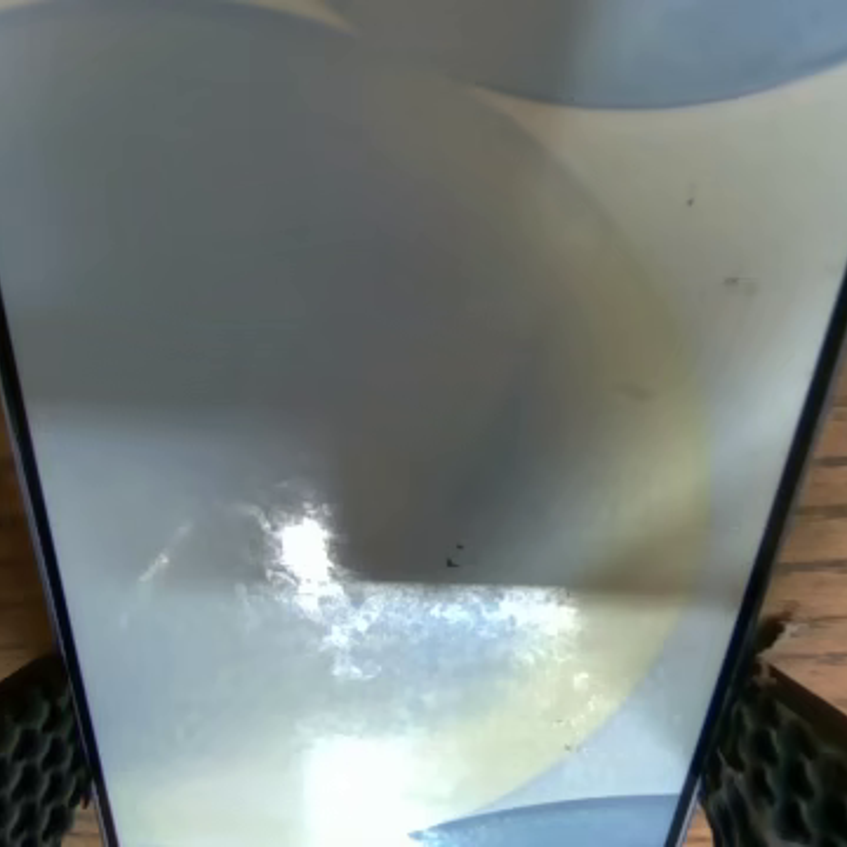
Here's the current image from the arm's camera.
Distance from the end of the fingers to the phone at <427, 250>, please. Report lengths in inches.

2.2 inches

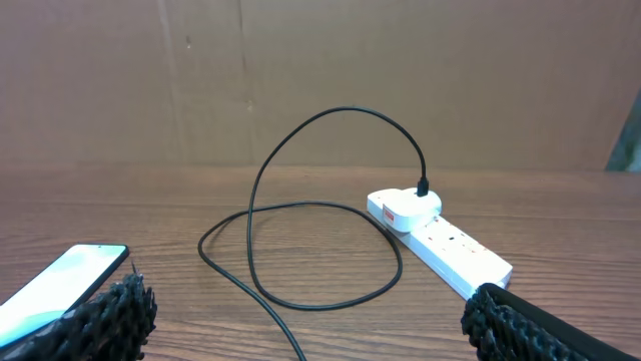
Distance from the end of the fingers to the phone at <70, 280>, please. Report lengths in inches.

14.9 inches

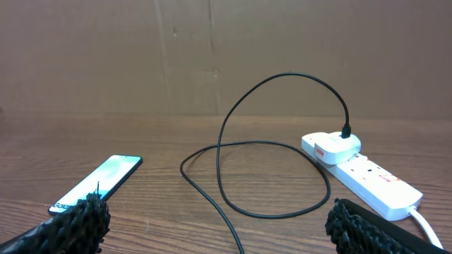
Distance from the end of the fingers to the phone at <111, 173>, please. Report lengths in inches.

15.5 inches

